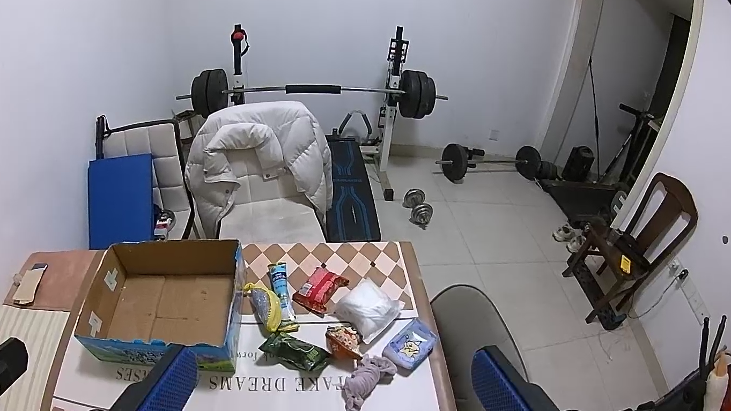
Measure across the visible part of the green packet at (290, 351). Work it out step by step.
Physical size ~ 11.8 cm
Edges: (265, 341), (324, 365)
Size in the image = sqrt((324 - 265)**2 + (365 - 341)**2) = 64 px
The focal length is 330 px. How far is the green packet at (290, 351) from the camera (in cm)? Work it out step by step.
Depth = focal length * physical size / size in the image = 330 * 11.8 / 64 = 60.8 cm
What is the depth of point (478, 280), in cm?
164.1
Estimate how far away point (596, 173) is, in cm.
253.8
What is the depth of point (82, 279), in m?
0.689
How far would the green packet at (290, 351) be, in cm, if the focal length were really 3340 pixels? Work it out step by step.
Depth = focal length * physical size / size in the image = 3340 * 11.8 / 64 = 615.8 cm
